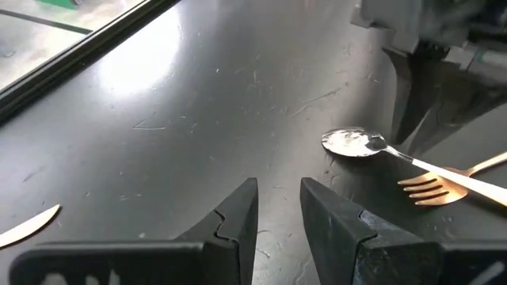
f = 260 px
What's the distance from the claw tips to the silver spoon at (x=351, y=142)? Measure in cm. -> approx 14.6 centimeters
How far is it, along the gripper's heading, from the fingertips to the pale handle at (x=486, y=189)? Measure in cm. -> That'd be 7.0 centimeters.
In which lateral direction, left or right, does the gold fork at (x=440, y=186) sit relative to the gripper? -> right
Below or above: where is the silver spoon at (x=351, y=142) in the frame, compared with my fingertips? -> The silver spoon at (x=351, y=142) appears above the fingertips in the frame.
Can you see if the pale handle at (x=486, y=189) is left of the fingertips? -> no
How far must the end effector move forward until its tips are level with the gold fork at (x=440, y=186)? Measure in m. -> It's 0.078 meters.
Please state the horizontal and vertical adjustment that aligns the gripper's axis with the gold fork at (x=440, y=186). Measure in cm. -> Go 13.3 centimeters right and 4.2 centimeters down.
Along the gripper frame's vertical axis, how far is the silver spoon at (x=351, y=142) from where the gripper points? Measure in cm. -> Move 2.1 centimeters down.
